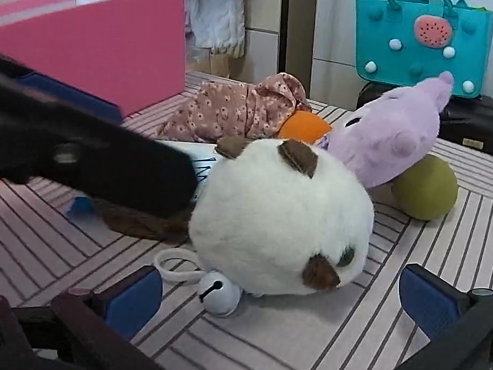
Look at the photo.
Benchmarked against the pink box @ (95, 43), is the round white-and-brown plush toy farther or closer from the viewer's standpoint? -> closer
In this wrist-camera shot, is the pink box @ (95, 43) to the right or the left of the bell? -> left
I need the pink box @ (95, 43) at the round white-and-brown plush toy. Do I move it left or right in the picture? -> right
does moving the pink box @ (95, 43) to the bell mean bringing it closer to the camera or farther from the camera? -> closer
